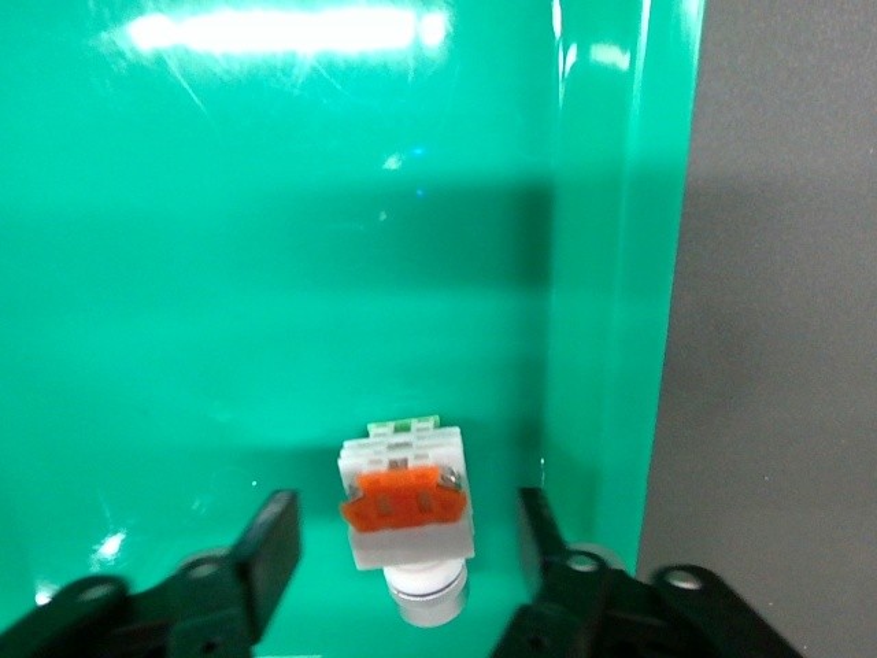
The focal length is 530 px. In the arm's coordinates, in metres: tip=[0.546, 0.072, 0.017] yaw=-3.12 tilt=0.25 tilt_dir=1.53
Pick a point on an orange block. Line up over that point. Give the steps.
Orange block: at (407, 514)
Going straight down, the gripper lands at: (409, 535)
Offset right in the picture ≈ 0.001 m
Offset up in the picture ≈ 0.013 m
Picture right, in the arm's axes = (cos(yaw), sin(yaw)) = (cos(-3.12), sin(-3.12)) = (-1.000, -0.022)
Picture up, in the arm's axes = (-sin(yaw), cos(yaw)) = (0.022, -1.000)
Move = offset right · picture right + offset up · picture up = 0.001 · (-1.000, -0.022) + 0.013 · (0.022, -1.000) = (-0.001, -0.013) m
Target = tip + move = (0.546, 0.072) + (-0.001, -0.013) = (0.545, 0.059) m
Length of the move = √((-0.001)² + (-0.013)²) = 0.013 m
Lined up before moving (within 0.02 m)? 0.013 < 0.02, so yes
